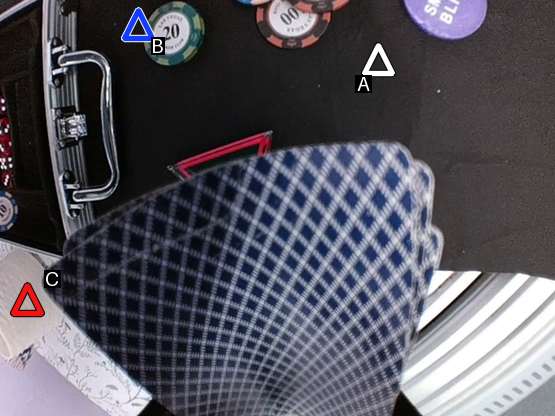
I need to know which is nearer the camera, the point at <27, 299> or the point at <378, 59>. the point at <378, 59>
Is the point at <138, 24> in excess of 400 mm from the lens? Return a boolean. false
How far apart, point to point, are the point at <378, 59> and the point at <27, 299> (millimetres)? 357 mm
